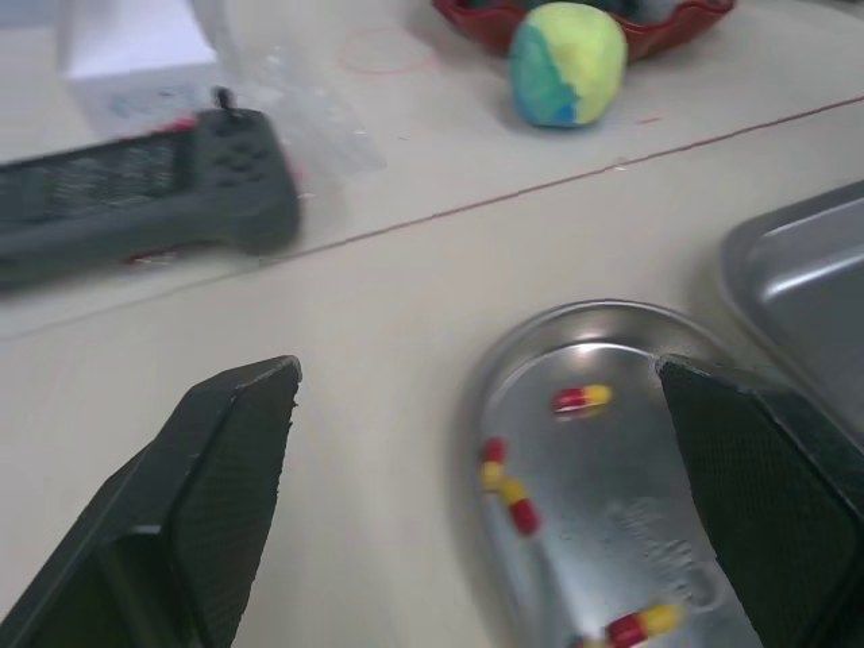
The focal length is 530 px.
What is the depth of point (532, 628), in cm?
14.7
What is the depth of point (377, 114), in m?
0.353
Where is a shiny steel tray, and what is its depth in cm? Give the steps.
Position in the image: (618, 547)
Opposite edges: (590, 303), (622, 615)
Size in pixels = sqrt((622 - 590)^2 + (615 - 303)^2) = 314 px
Physical size: about 11.1 cm
Depth = focal length * physical size / size in pixels = 530 * 11.1 / 314 = 18.7 cm
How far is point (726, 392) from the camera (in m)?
0.079
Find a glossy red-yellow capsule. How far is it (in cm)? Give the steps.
Position in the image: (574, 398)
Opposite edges: (553, 403), (610, 394)
Size in pixels = sqrt((610 - 553)^2 + (403 - 394)^2) = 58 px
Physical size: about 2.3 cm
Depth = focal length * physical size / size in pixels = 530 * 2.3 / 58 = 21.0 cm
